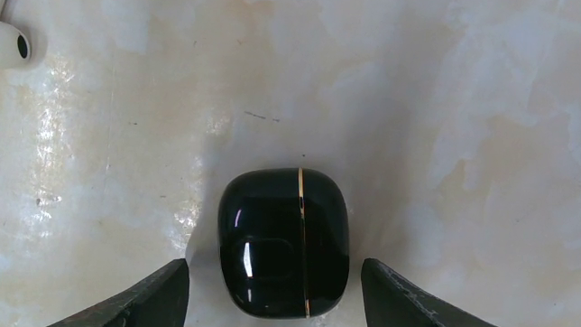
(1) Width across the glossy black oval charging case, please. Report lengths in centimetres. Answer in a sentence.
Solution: To grasp the glossy black oval charging case, the gripper must open about 4.2 cm.
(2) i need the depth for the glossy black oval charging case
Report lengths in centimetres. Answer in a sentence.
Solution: The glossy black oval charging case has a depth from the camera of 12.5 cm.
